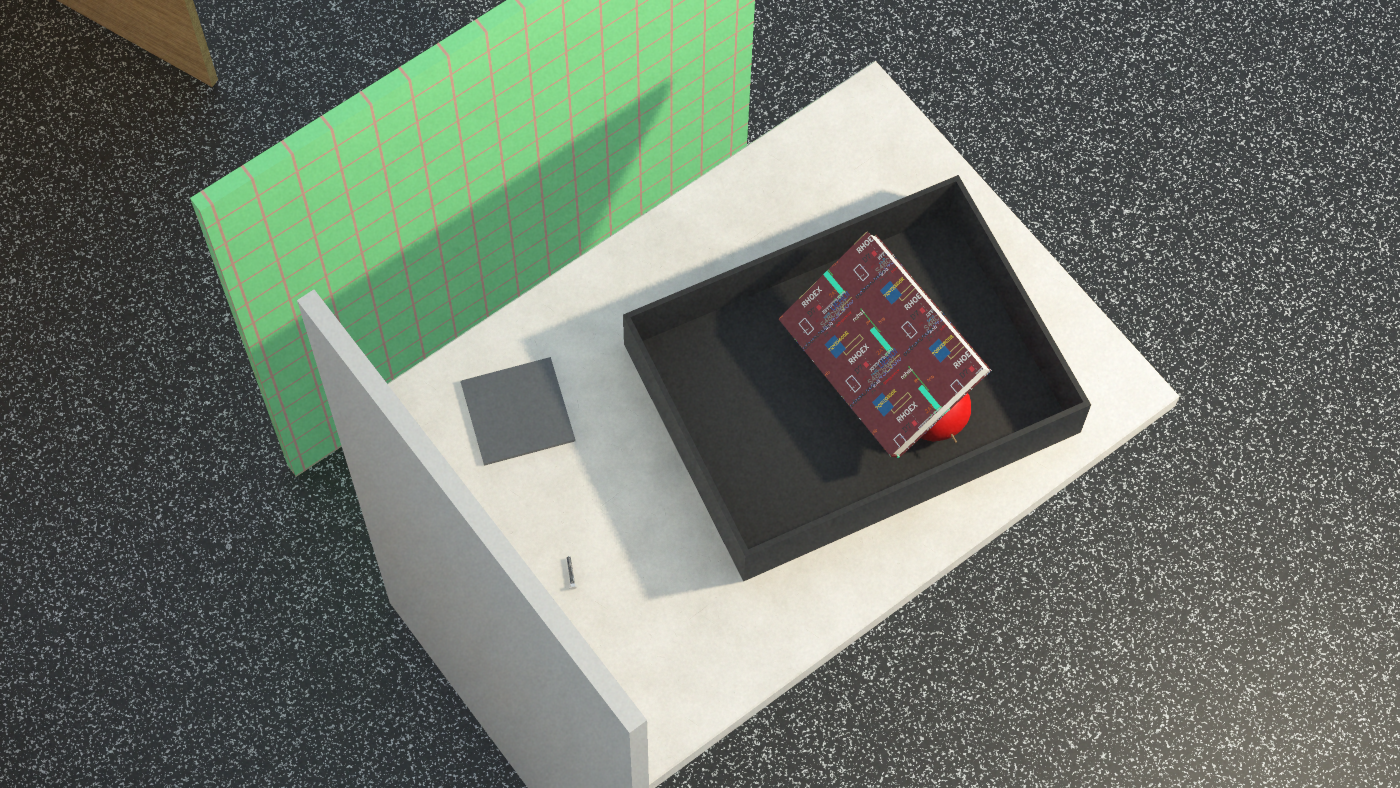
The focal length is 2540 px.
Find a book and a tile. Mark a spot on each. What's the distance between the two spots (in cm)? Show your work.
Book: pixel (884, 345), depth ≈ 265.3 cm
Tile: pixel (517, 411), depth ≈ 271.7 cm
Offset across the image ≈ 39.3 cm
Depth offset = 271.7 - 265.3 = 6.4 cm
Straight-line distance = √(offset across the image² + depth offset²) = √(39.3² + 6.4²) = 39.8 cm
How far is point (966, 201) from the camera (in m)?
2.751
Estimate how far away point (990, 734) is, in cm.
323.4
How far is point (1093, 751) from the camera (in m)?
3.227
